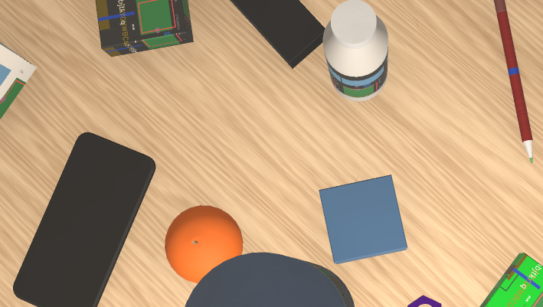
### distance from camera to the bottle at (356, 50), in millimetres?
Approximately 584 mm.

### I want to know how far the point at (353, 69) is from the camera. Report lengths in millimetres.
Approximately 604 mm.

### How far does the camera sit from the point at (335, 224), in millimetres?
Approximately 638 mm.

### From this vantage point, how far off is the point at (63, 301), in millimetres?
Approximately 703 mm.

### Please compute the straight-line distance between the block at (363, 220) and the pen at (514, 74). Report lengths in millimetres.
Approximately 174 mm.

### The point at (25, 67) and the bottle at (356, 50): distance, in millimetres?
Approximately 299 mm.

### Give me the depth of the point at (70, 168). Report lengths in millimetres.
Approximately 719 mm.

